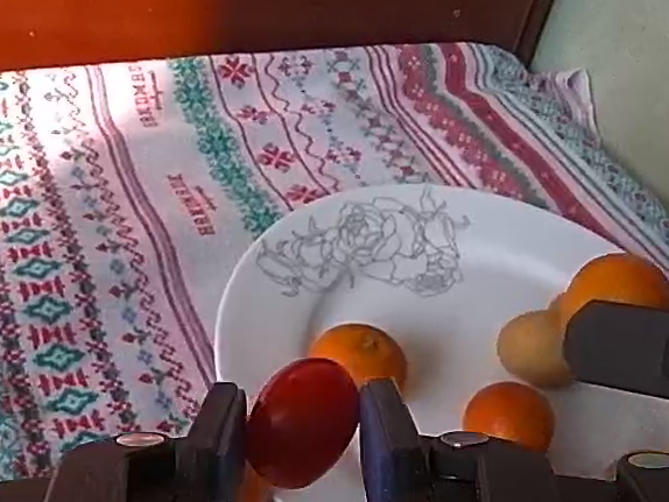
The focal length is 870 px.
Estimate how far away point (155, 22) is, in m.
0.403
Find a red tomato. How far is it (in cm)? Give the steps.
Pixel: (305, 416)
Edges: (259, 473), (344, 371)
Span in pixels = sqrt((344 - 259)**2 + (473 - 371)**2) = 133 px
Physical span ~ 2.2 cm
Depth = focal length * physical span / span in pixels = 870 * 2.2 / 133 = 14.4 cm
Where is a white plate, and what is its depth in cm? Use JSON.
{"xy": [441, 269], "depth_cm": 34.8}
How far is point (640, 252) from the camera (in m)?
0.382
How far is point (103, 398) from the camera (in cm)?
26.8
